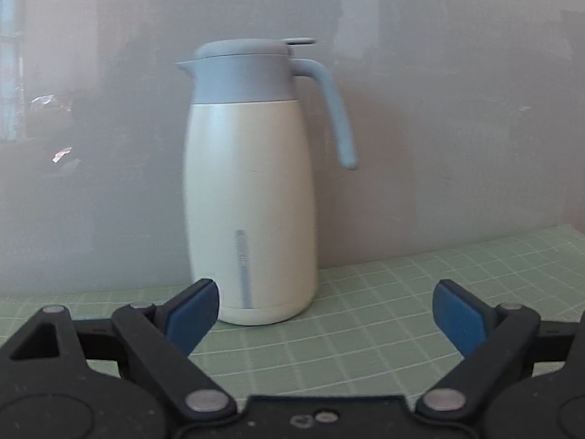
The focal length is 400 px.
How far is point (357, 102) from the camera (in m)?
0.480
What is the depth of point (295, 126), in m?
0.355
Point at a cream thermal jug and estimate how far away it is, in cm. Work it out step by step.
Pixel: (253, 191)
Endpoints: (264, 39), (274, 323)
Size in the image = sqrt((274 - 264)^2 + (323 - 39)^2) = 284 px
Physical size: about 25.7 cm
Depth = focal length * physical size / size in the image = 400 * 25.7 / 284 = 36.2 cm
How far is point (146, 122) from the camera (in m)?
0.419
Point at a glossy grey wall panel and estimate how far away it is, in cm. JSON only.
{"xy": [444, 66], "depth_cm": 50.2}
